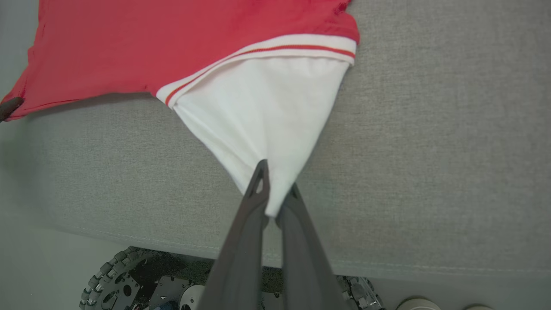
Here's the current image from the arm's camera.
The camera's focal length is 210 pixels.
Input: What's farther from the viewpoint: the point at (73, 91) or the point at (44, 256)?
Output: point at (44, 256)
Input: From where this photo was taken, how far away is the point at (178, 234)? Answer in cm.
Output: 20.0
Input: Out of the point at (418, 38) and the point at (184, 164), which is closer in?
Output: point at (418, 38)
